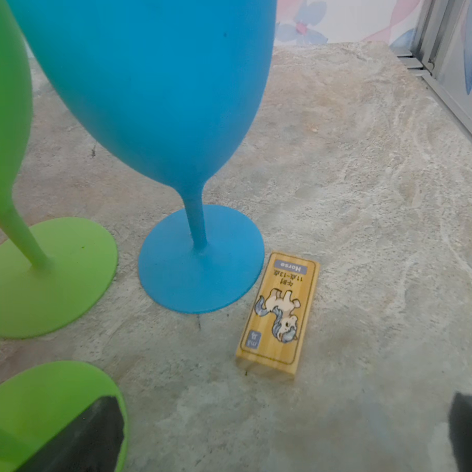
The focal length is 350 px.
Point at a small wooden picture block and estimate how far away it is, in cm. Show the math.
Position in the image: (268, 352)
Endpoints: (250, 308), (306, 322)
Size in the image = √((306 − 250)² + (322 − 308)²) = 58 px
Real size ≈ 2.9 cm
Depth = focal length × real size / size in the image = 350 × 2.9 / 58 = 17.5 cm
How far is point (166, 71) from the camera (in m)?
0.09
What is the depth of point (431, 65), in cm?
44.5
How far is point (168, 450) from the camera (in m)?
0.15
